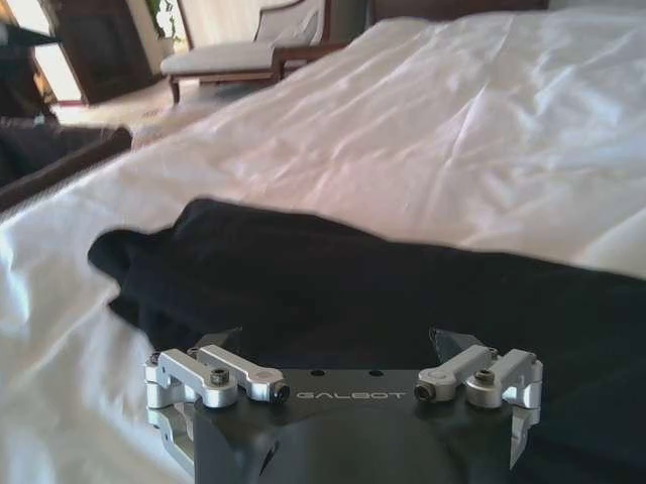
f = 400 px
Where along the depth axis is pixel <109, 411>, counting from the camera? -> 26.1 cm.
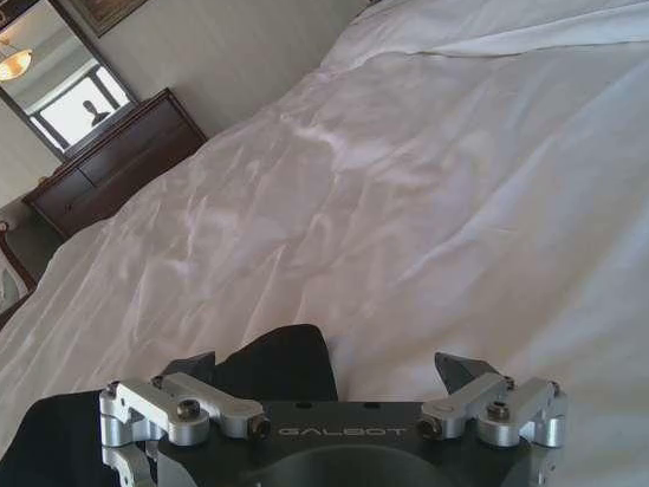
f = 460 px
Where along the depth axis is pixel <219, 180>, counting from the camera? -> 99.3 cm.
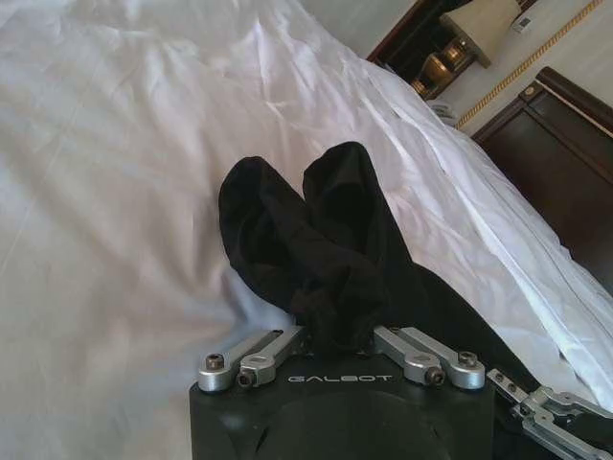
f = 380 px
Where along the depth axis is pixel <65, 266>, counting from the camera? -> 16.3 cm.
